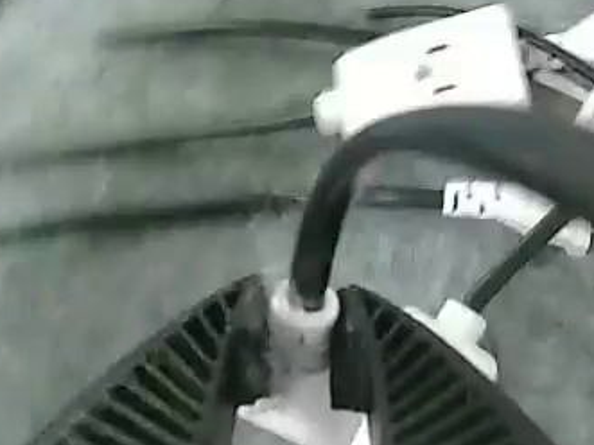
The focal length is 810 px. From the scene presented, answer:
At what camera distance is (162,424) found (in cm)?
10.2

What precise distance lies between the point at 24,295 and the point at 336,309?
0.140m

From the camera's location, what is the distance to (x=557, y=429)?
0.663 feet

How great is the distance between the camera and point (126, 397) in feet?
0.343

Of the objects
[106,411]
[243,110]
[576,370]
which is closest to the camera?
[106,411]

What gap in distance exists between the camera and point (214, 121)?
0.793 feet

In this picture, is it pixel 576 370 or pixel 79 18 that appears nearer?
pixel 576 370

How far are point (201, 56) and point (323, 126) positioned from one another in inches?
2.00

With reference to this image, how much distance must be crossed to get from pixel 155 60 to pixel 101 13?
26mm

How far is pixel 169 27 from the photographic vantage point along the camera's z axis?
253 millimetres

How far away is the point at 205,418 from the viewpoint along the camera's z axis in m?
0.102

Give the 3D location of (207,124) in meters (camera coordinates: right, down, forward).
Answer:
(-0.027, -0.029, 0.242)

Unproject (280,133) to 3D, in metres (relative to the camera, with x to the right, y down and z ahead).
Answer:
(-0.005, -0.026, 0.237)

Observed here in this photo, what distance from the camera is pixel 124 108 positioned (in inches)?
9.81

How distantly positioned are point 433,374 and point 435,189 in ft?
0.377

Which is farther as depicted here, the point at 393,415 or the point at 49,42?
the point at 49,42

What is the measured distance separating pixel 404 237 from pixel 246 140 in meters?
0.055

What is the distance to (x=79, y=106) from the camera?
0.828 ft

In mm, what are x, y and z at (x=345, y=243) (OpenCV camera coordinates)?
(13, 6, 224)

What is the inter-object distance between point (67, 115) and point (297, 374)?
154mm

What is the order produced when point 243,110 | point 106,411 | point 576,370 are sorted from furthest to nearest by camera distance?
1. point 243,110
2. point 576,370
3. point 106,411

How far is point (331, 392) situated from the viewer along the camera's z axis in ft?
0.417

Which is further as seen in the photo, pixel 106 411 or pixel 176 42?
pixel 176 42
